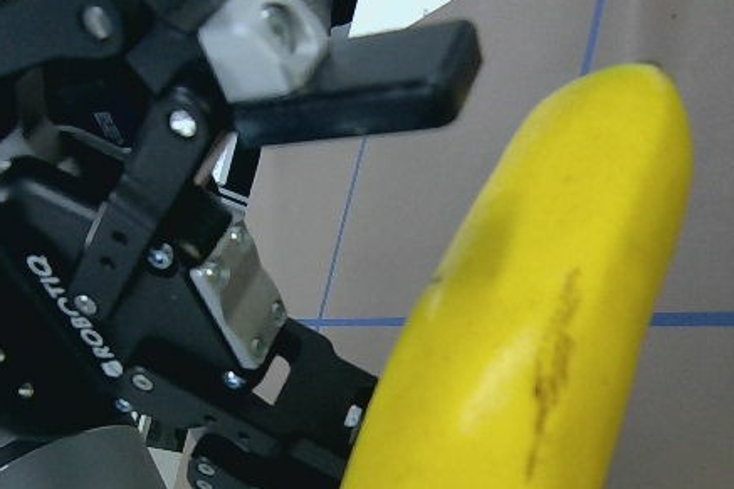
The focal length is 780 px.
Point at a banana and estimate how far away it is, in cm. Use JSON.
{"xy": [481, 464], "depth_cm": 12.1}
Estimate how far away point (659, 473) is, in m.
0.51
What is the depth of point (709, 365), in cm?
50.3
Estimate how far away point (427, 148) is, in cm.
89.1
